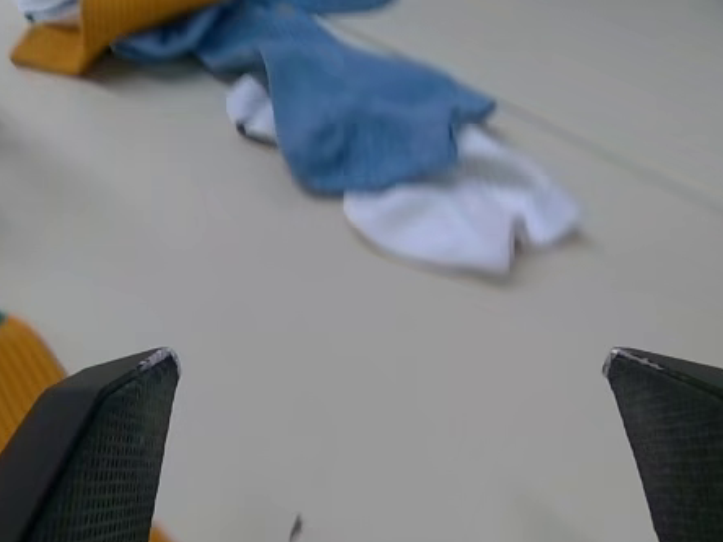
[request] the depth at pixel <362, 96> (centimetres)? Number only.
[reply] 29.9
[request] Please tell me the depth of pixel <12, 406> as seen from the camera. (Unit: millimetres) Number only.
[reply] 195
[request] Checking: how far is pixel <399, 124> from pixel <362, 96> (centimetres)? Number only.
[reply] 2.5
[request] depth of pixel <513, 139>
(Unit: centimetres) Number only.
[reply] 31.3
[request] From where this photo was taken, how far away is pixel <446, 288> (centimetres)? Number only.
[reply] 24.5
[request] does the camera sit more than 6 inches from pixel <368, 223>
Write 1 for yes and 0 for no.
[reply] 1
